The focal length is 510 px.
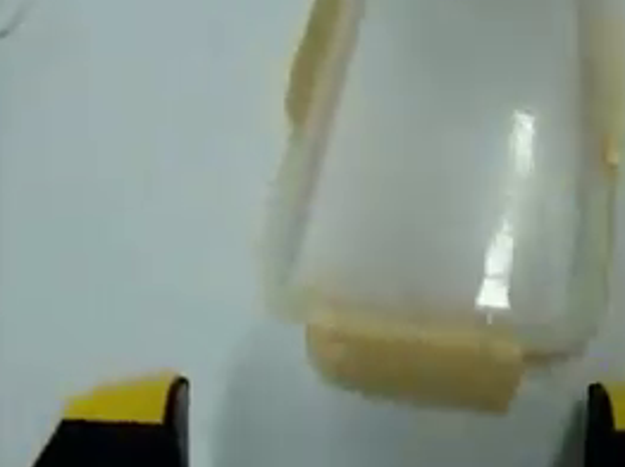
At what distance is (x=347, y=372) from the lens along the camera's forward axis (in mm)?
156

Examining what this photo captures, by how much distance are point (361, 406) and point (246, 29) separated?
161mm

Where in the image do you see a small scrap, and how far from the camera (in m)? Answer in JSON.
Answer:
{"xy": [5, 10], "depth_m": 0.296}

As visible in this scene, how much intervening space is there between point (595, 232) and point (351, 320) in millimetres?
83

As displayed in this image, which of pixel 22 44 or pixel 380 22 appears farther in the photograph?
pixel 22 44

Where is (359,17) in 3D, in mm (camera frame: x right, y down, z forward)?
(18, -88, 192)

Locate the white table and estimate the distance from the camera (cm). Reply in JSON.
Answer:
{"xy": [65, 182], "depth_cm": 21.8}

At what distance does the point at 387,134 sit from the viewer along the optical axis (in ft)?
0.570

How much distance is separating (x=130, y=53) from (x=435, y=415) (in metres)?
0.210

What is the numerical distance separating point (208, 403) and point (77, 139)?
5.51 inches

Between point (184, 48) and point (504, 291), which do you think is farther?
point (184, 48)

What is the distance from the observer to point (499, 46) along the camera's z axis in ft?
0.556

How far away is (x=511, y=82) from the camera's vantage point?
164 millimetres

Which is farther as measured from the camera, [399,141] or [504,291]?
[399,141]

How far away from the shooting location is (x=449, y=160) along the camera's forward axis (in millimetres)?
164

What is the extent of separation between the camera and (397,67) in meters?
0.180

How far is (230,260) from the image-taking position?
0.588 ft

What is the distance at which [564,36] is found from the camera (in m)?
0.162

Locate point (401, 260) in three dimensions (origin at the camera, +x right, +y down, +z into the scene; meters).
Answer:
(0.028, 0.009, 0.160)

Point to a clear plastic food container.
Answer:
(447, 134)
